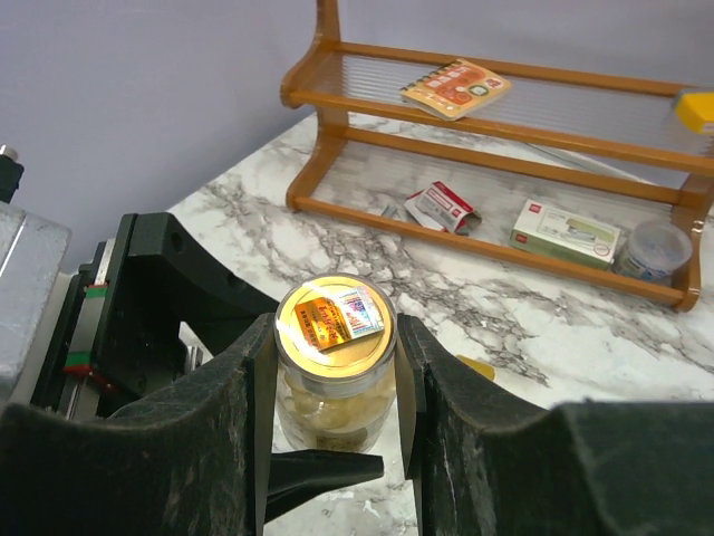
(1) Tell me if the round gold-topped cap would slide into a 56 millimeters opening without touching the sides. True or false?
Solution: true
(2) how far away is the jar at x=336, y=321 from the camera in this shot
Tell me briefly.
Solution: 140 millimeters, roughly.
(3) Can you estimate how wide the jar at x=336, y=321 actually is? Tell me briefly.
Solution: It measures about 35 millimeters.
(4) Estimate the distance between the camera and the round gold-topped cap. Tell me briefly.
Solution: Maybe 133 millimeters.
